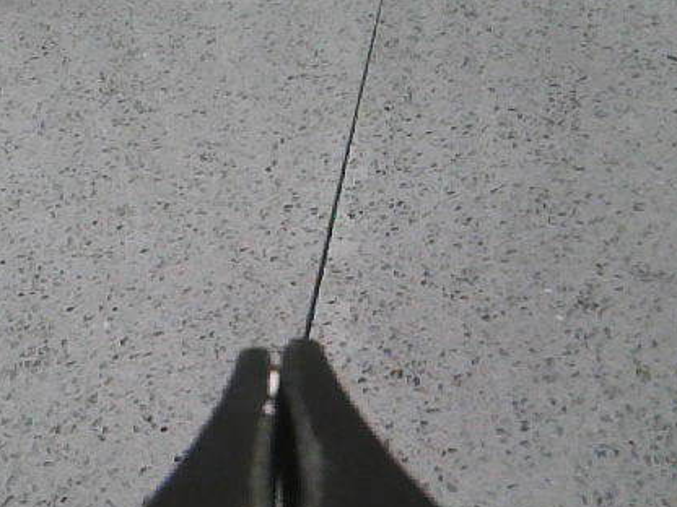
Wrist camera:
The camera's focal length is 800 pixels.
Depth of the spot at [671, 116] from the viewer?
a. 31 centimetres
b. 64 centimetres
a
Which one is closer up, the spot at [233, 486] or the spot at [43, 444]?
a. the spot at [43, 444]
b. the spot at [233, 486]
b
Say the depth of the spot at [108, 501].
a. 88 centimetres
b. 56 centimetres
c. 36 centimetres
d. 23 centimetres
d
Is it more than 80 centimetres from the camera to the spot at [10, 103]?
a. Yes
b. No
b
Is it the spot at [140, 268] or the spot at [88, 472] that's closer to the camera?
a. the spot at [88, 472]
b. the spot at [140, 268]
a
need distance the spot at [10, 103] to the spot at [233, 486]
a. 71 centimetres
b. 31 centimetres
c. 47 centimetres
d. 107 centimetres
b
